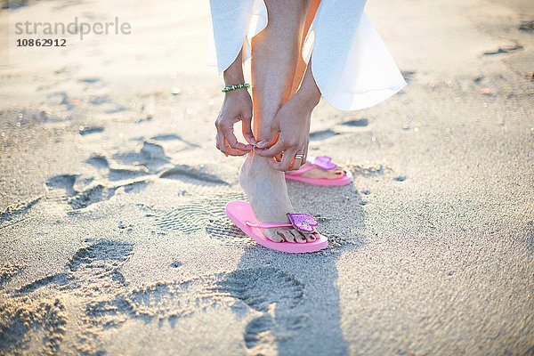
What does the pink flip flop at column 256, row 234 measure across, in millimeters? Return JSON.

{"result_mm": 76}

